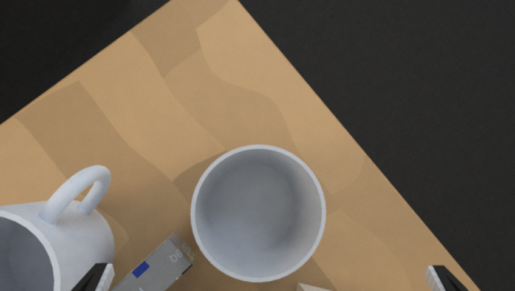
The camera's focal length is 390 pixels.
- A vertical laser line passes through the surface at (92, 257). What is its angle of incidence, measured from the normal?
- 90°
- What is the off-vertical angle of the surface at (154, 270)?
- 90°
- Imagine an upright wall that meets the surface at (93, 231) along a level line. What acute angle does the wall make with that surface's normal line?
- 90°
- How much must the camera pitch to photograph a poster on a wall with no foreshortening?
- 82°
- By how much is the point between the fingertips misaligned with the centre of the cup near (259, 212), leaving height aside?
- 1.3 centimeters
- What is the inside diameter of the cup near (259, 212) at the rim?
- 8.0 centimeters
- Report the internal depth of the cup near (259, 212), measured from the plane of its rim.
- 5.7 centimeters
